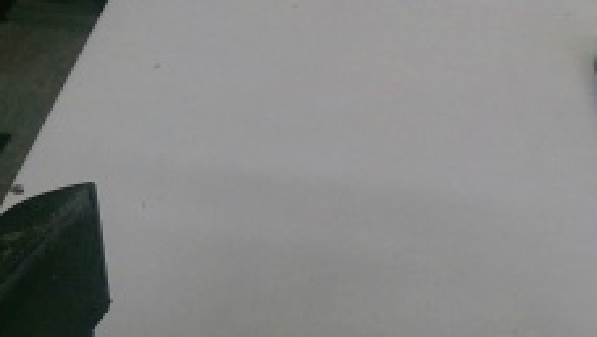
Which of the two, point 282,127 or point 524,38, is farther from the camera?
point 524,38

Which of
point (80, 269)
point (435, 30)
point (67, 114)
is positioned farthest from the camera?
point (435, 30)

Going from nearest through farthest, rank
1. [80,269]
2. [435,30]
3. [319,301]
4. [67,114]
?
1. [80,269]
2. [319,301]
3. [67,114]
4. [435,30]

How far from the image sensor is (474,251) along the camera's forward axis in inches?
7.55

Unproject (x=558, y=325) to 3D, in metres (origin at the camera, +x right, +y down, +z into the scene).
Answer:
(0.082, 0.050, 0.176)

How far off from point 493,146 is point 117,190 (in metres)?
0.143

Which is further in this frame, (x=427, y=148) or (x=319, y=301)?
(x=427, y=148)

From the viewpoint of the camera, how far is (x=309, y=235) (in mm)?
191

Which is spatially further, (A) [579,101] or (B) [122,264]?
(A) [579,101]

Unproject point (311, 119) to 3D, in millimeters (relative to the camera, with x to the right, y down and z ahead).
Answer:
(5, -19, 227)

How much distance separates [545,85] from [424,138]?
71mm

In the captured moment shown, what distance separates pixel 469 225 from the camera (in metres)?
0.199

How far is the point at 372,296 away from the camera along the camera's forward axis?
7.00 inches

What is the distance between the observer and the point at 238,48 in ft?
0.827

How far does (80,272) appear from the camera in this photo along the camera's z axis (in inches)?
3.26

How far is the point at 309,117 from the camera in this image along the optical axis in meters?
0.228

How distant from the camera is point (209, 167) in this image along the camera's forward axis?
207mm

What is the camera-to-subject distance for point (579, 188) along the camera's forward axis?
0.214 meters

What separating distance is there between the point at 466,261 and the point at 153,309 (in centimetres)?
10.2

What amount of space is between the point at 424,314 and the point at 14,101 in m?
1.234

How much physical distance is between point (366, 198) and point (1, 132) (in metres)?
1.137

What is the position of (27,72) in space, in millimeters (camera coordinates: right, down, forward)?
(-597, -210, 1281)

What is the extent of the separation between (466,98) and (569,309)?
0.326 ft
